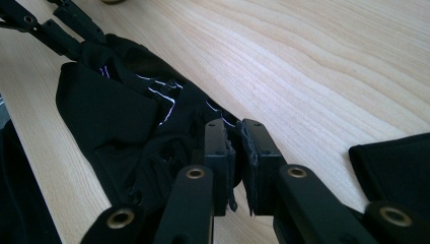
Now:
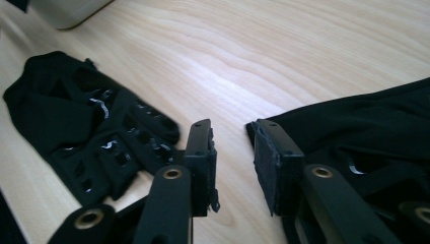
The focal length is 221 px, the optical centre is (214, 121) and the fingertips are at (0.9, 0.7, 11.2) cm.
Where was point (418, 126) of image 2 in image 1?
out of view
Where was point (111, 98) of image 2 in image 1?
[174, 92]
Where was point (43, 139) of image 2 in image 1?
[87, 131]
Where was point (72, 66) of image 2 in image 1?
[124, 47]
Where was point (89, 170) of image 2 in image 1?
[141, 181]
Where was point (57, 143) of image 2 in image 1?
[105, 139]
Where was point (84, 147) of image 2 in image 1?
[139, 151]
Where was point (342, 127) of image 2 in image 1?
out of view
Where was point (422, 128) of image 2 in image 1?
out of view
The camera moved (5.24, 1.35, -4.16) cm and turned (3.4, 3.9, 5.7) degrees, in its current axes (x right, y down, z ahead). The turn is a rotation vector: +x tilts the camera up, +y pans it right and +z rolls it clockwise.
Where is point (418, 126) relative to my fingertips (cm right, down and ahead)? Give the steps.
Same point in image 1: out of view, so can't triangulate
Estimated depth ≈ 15.4 cm
Right of the camera = (x − centre x) × depth ÷ focal length = (418 − 214) × 15.4 ÷ 221 = 14.2 cm
Down from the camera = (y − centre y) × depth ÷ focal length = (126 − 121) × 15.4 ÷ 221 = 0.3 cm
From the fingertips = (right, down, depth) − fingertips = (14.2, 0.3, 15.4) − (0.9, 0.7, 11.2) = (13.3, -0.4, 4.2) cm
Would the fingertips close on that exact spot? no
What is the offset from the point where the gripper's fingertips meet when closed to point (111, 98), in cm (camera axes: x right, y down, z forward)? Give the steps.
Same point in image 1: (174, 92)
Lens distortion: small
With the camera's turn undone = (174, 92) rotated by (-3.4, -3.9, -5.7) degrees = (156, 110)
Parallax in x = 156 − 111 = 45 px
Pixels from centre = 156 − 214 = -58 px
Depth = (focal length × move right − pixels from centre × move ahead) ÷ parallax = (221 × 5.24 − (-58) × (-4.16)) ÷ 45 = (1158.04 − 241.28) ÷ 45 = 916.76 ÷ 45 = 20.4 cm
Right of the camera = (x − centre x) × depth ÷ focal length = (111 − 214) × 20.4 ÷ 221 = -9.5 cm
Down from the camera = (y − centre y) × depth ÷ focal length = (98 − 121) × 20.4 ÷ 221 = -2.1 cm
From the fingertips = (right, down, depth) − fingertips = (-9.5, -2.1, 20.4) − (0.9, 0.7, 11.2) = (-10.4, -2.8, 9.2) cm
Would the fingertips close on that exact spot? no
